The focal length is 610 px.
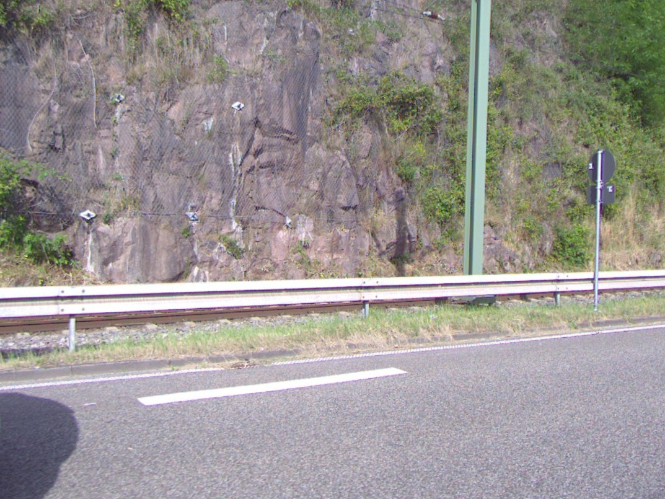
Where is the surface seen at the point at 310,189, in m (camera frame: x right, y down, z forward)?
(-0.62, -1.58, 16.79)

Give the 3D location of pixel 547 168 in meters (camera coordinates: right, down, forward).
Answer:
(8.17, -3.01, 23.96)

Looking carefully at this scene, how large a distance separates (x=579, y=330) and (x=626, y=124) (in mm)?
22350

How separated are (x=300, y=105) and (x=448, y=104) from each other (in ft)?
22.2

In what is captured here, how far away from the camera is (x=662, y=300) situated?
11.7m

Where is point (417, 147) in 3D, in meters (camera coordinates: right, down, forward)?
(2.60, -3.03, 19.07)

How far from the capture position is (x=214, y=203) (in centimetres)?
1513

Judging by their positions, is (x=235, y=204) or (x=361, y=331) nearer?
(x=361, y=331)

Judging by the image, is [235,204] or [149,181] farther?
[235,204]

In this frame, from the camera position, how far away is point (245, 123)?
15.6 metres

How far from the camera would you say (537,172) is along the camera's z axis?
23.7m

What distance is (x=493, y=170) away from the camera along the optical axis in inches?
829

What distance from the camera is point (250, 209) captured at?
16.1m

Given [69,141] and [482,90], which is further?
[69,141]

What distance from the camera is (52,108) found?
42.8ft

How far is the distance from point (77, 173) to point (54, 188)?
0.63 metres

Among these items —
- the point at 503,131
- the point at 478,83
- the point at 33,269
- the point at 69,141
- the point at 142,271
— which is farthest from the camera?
the point at 503,131

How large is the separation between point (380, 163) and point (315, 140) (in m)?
2.36

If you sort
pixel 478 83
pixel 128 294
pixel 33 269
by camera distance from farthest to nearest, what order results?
pixel 478 83 > pixel 128 294 > pixel 33 269

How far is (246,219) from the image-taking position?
15973 mm

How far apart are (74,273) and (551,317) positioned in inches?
338

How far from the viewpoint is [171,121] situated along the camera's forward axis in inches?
571

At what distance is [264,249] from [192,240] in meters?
2.20
